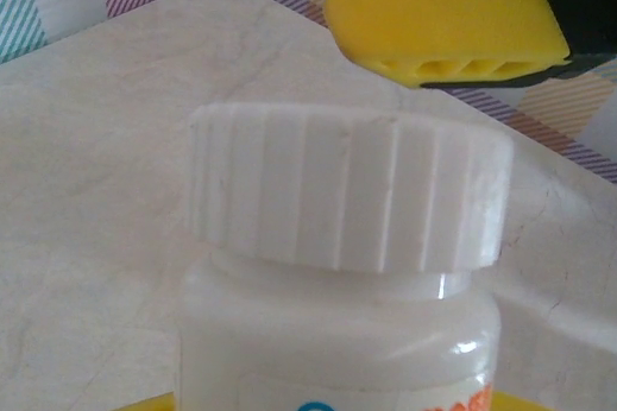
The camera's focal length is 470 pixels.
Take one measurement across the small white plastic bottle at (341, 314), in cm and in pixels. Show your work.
True size ≈ 4.3 cm
Opposite edges: (185, 306), (499, 324)
Apparent size = sqrt((499 - 185)^2 + (324 - 306)^2) = 315 px
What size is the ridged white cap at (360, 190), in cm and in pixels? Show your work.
True size ≈ 4.2 cm
Opposite edges: (190, 175), (504, 203)
Apparent size = sqrt((504 - 190)^2 + (203 - 175)^2) = 315 px
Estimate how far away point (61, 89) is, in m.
0.470
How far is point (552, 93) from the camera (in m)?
0.609
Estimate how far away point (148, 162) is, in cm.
43.6
